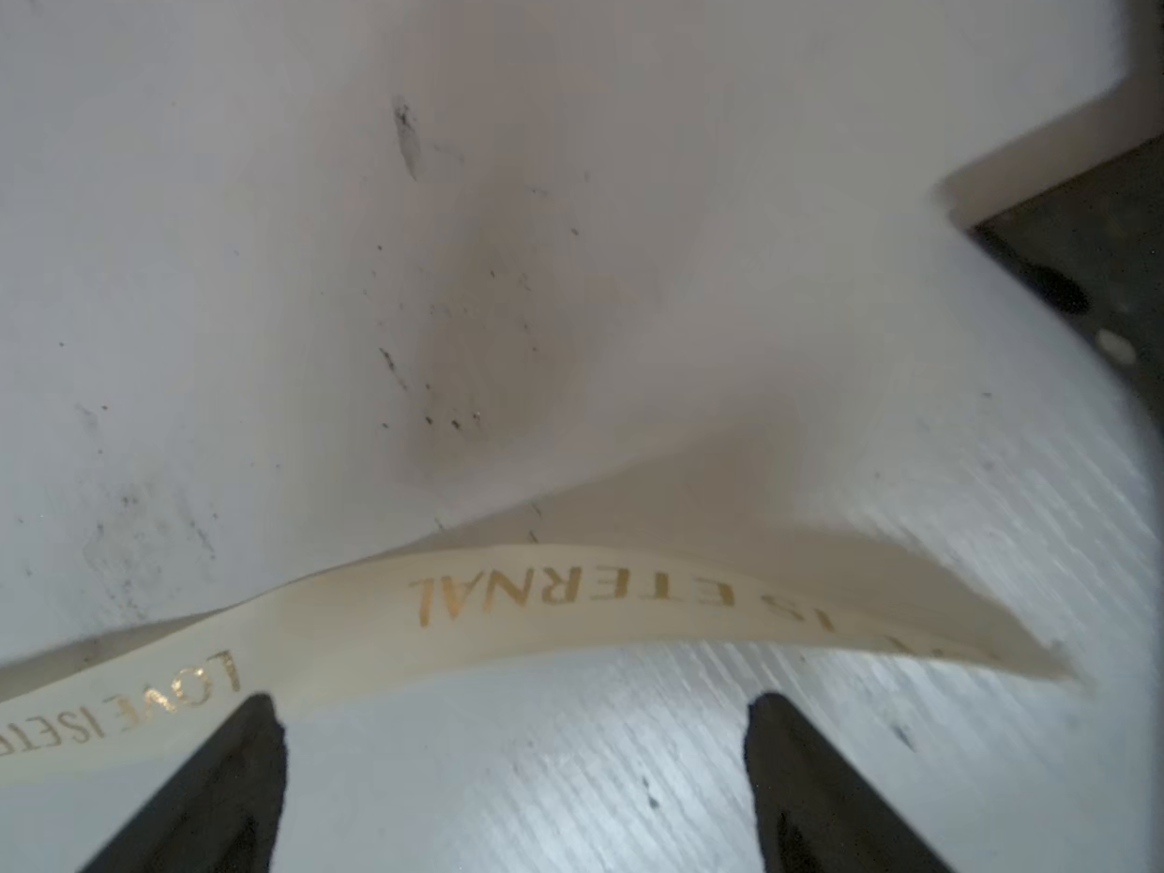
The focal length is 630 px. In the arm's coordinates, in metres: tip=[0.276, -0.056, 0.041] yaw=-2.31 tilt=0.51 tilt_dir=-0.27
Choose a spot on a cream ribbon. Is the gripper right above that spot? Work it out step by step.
Cream ribbon: at (521, 616)
Going straight down, the gripper lands at: (544, 639)
Gap right in the image ≈ -0.005 m
Gap up in the image ≈ 0.004 m
Image right, in the arm's axes = (cos(yaw), sin(yaw)) = (cos(-2.31), sin(-2.31)) = (-0.674, -0.739)
Image up, in the arm's axes = (-sin(yaw), cos(yaw)) = (0.739, -0.674)
Move = gap right · image right + gap up · image up = -0.005 · (-0.674, -0.739) + 0.004 · (0.739, -0.674) = (0.006, 0.001) m
Goal = tip + move = (0.276, -0.056) + (0.006, 0.001) = (0.282, -0.055) m
Distance to move = √(0.006² + 0.001²) = 0.006 m
Lined up (within 0.02 m)? 0.006 < 0.02, so yes
